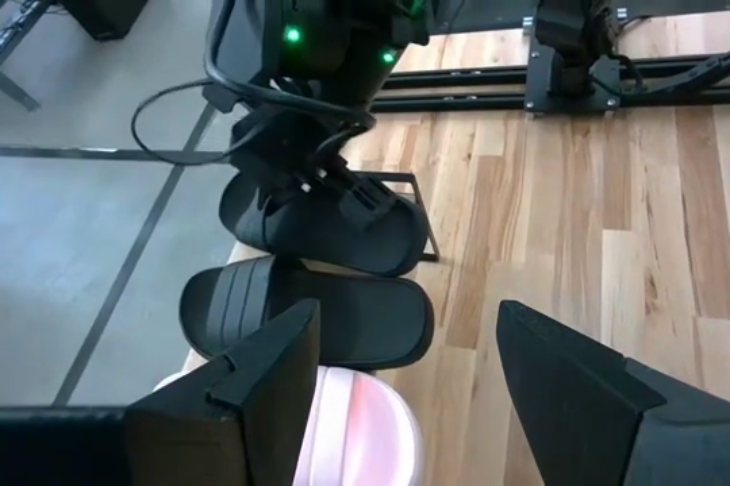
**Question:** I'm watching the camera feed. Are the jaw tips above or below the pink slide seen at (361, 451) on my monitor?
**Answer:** above

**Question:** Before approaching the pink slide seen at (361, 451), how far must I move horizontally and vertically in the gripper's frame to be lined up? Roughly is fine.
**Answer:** 1 inch to the left; 8 inches down

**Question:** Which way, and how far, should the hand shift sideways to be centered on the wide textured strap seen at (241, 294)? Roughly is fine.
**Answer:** 5 inches to the left

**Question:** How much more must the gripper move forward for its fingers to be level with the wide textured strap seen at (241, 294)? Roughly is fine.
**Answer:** 11 inches

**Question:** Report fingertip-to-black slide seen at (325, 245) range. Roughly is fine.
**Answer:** 13 inches

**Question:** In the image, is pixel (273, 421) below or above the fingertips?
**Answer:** below

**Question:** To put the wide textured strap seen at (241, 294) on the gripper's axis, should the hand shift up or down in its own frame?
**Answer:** down

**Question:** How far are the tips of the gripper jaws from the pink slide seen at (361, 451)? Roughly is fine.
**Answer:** 10 inches

